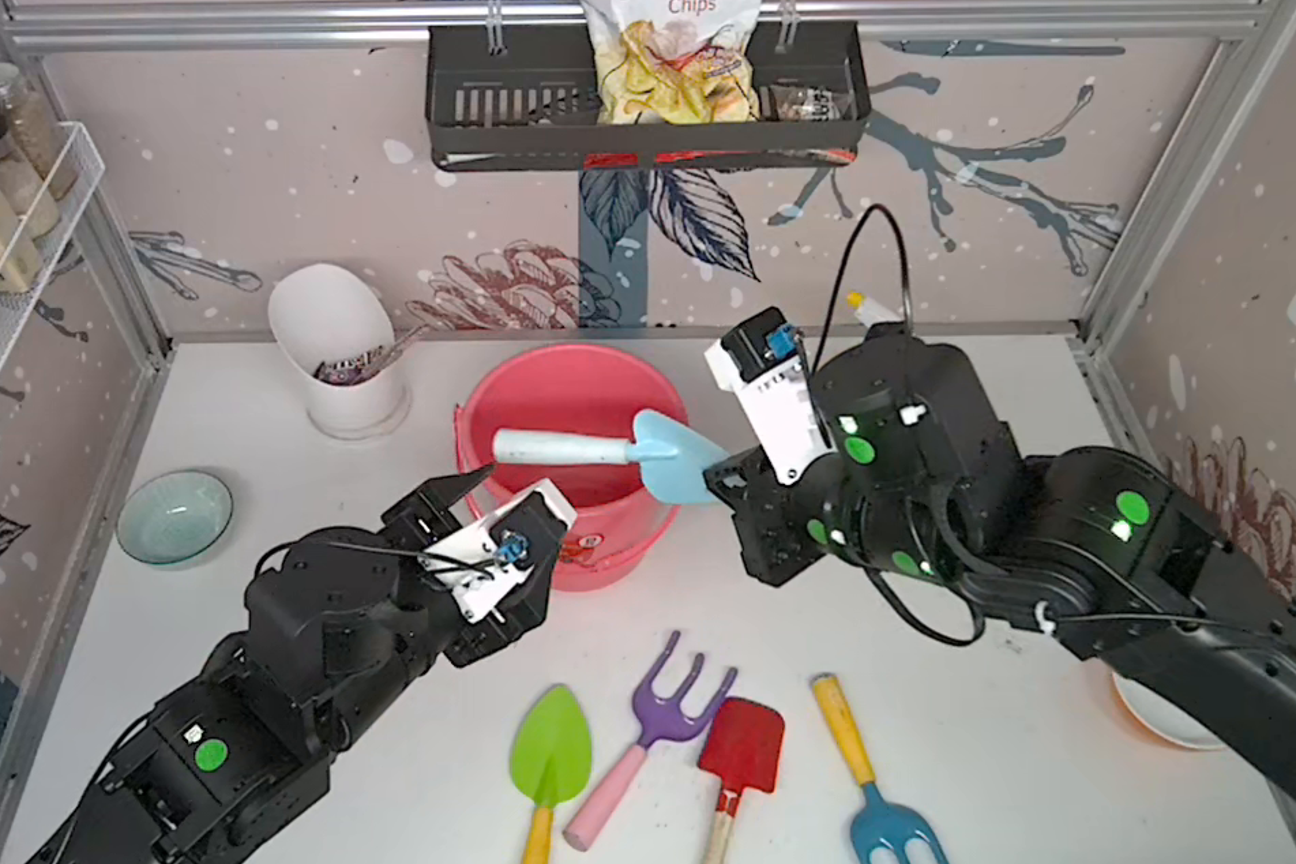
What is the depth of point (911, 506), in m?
0.465
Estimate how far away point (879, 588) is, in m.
0.564
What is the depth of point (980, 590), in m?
0.442
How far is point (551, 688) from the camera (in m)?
0.935
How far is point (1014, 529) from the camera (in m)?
0.445
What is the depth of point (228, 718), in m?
0.499
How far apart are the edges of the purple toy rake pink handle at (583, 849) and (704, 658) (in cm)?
20.5
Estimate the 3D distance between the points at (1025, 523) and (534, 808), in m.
0.566
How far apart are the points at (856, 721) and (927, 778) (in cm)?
7.8
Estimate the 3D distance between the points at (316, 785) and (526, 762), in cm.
41.5
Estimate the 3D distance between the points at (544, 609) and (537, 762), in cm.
34.0
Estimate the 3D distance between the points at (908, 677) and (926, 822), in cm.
13.3
